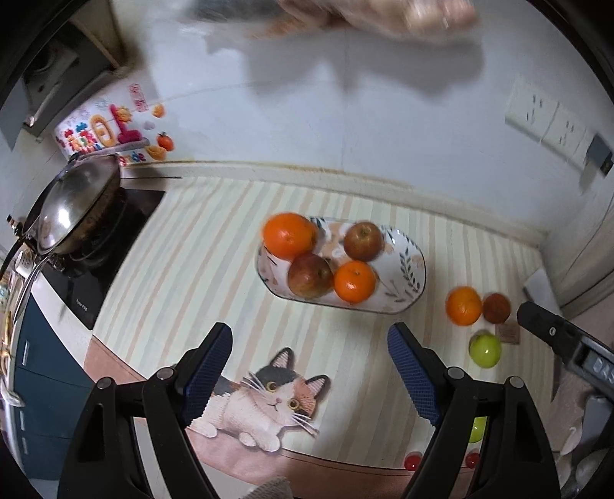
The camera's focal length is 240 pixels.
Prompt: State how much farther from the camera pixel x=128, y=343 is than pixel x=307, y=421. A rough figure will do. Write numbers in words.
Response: six centimetres

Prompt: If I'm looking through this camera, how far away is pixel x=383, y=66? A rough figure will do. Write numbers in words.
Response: twenty-three centimetres

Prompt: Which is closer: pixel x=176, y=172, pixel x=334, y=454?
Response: pixel x=334, y=454

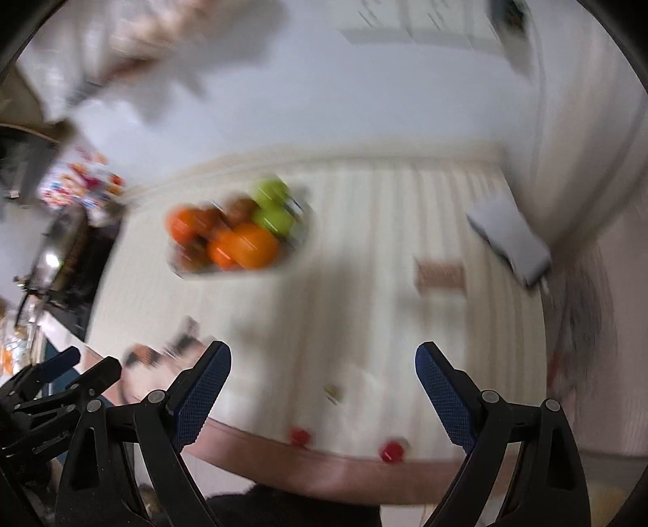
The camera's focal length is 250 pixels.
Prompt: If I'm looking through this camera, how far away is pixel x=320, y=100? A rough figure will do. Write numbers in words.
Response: thirty-three centimetres

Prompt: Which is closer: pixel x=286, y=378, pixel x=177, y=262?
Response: pixel x=286, y=378

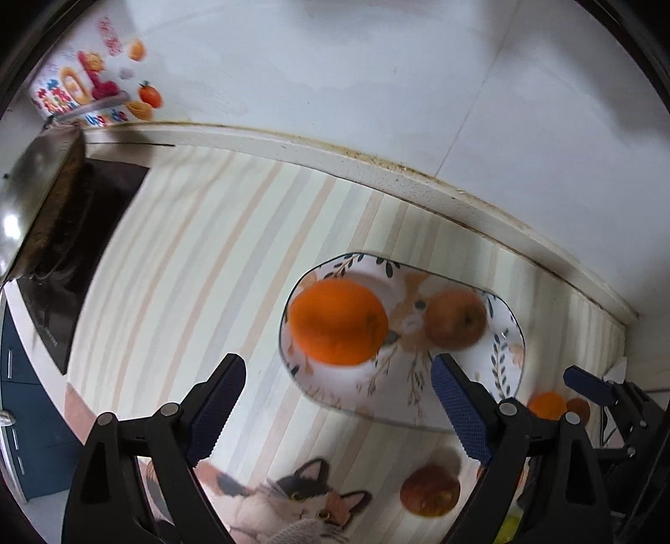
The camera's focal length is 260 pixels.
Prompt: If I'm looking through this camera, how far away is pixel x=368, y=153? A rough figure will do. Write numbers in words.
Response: twenty-seven centimetres

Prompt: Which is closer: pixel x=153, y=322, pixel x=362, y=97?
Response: pixel x=362, y=97

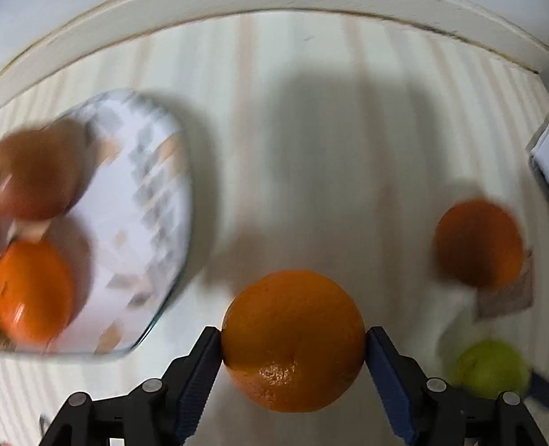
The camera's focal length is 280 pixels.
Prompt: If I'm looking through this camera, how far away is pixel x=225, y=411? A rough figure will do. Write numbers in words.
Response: thirteen centimetres

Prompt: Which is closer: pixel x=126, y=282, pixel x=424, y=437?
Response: pixel x=424, y=437

